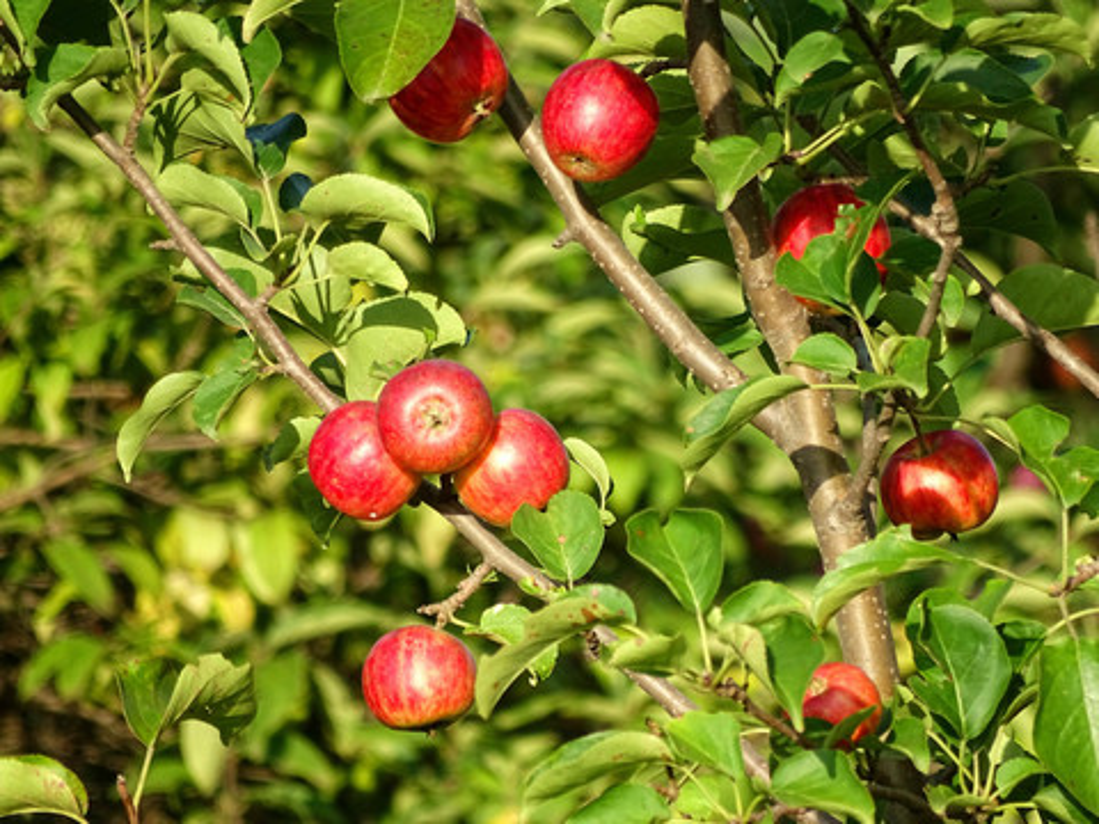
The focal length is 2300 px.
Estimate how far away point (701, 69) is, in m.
1.411
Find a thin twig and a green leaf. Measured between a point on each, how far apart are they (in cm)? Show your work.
Thin twig: pixel (459, 596), depth ≈ 138.3 cm
Green leaf: pixel (550, 637), depth ≈ 118.1 cm
Difference across the image ≈ 5.5 cm
Depth difference = 138.3 − 118.1 = 20.2 cm
Total distance = √(difference across the image² + depth difference²) = √(5.5² + 20.2²) = 20.9 cm
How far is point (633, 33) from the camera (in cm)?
144.5
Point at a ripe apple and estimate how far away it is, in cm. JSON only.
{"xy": [818, 223], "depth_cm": 139.1}
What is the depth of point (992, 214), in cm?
148.1
